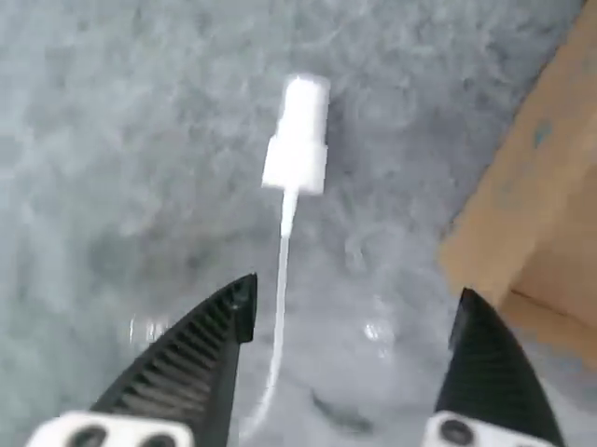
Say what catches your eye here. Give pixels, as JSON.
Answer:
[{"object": "clear bottle", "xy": [373, 336]}]

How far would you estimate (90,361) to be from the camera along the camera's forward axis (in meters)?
0.21

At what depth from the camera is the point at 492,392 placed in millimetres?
86

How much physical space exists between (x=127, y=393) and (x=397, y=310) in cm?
13.5

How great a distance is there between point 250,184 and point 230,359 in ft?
0.29

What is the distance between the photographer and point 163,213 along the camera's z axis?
182 mm

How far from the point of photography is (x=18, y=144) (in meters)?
0.18

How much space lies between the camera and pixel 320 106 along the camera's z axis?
0.533ft

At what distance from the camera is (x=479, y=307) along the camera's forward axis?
0.382 feet

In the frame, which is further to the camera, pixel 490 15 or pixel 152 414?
pixel 490 15

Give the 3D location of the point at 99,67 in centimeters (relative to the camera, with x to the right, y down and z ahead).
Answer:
(-8.1, -6.2, 16.5)

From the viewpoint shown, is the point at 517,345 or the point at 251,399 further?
the point at 251,399

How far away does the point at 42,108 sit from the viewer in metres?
0.17

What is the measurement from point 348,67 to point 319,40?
0.049 feet

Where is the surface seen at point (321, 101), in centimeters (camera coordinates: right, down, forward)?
(0.6, -4.8, 16.2)

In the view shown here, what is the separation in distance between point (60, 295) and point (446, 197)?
18.0 centimetres

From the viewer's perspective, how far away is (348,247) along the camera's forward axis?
0.605 ft

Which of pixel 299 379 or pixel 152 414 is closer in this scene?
pixel 152 414
